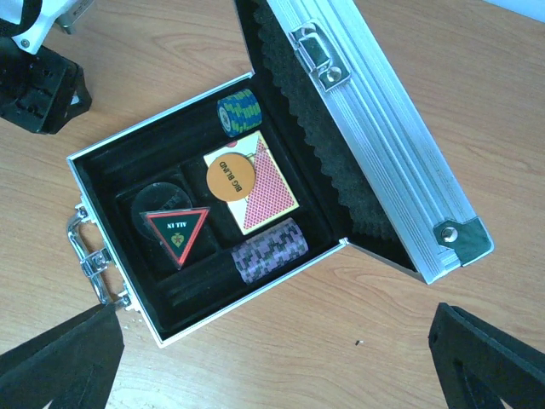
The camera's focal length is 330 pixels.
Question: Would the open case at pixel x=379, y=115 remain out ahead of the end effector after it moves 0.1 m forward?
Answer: no

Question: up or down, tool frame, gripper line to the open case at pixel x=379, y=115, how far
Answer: up: 0.046 m

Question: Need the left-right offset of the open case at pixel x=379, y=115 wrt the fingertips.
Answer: right: 0.040 m

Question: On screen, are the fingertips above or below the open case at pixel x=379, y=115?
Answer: below

